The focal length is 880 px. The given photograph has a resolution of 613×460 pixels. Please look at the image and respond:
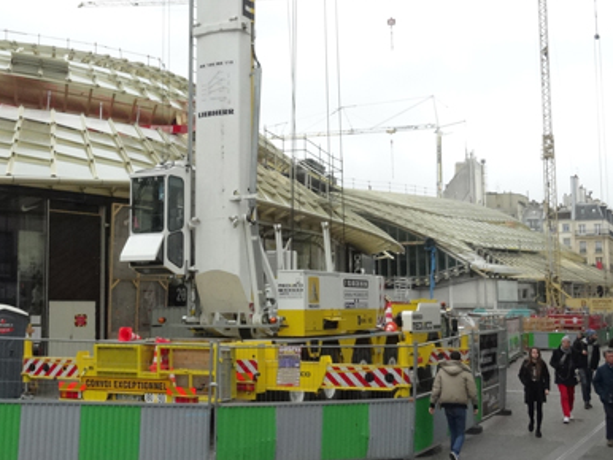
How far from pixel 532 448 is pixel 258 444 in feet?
16.4

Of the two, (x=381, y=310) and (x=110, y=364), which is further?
(x=381, y=310)

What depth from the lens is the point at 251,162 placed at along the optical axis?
608 inches

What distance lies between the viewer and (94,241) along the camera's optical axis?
1002 inches

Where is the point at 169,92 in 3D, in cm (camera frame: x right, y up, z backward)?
(-524, 524, -3313)

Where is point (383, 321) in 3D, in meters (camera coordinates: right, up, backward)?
(1.57, -1.89, -18.73)

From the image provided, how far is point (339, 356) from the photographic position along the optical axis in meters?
16.3

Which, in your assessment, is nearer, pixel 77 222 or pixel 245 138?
pixel 245 138

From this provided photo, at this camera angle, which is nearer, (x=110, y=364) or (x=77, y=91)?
(x=110, y=364)

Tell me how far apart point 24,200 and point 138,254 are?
1009 cm

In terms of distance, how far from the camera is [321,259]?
1541 inches

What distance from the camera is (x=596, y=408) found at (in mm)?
19945

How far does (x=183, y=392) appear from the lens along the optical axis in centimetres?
1341

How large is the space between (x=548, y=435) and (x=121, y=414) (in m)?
8.01

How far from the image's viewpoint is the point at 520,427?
16.7 metres

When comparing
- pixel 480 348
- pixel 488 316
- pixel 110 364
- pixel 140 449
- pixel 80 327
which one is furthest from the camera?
pixel 488 316

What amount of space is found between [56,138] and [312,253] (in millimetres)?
15944

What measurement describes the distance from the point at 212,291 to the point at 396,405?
4298mm

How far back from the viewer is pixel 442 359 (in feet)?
46.3

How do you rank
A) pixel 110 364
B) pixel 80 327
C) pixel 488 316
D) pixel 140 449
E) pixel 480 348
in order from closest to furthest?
pixel 140 449, pixel 110 364, pixel 480 348, pixel 80 327, pixel 488 316

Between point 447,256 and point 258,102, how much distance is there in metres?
50.1

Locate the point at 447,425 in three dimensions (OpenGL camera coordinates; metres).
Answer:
(2.16, -3.04, -14.17)

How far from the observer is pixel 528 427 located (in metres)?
16.5
